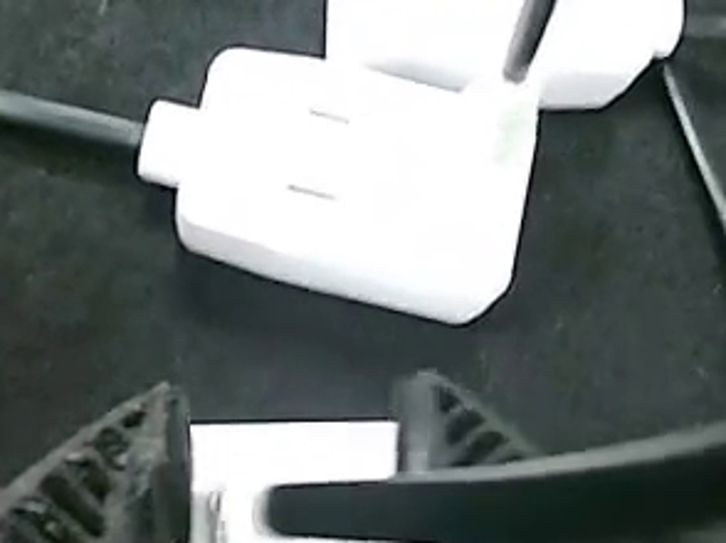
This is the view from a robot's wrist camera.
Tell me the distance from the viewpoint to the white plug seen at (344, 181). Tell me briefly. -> 15.6 cm.
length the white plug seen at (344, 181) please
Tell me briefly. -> I'd put the white plug seen at (344, 181) at 5.6 cm.
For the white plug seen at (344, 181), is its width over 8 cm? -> No.
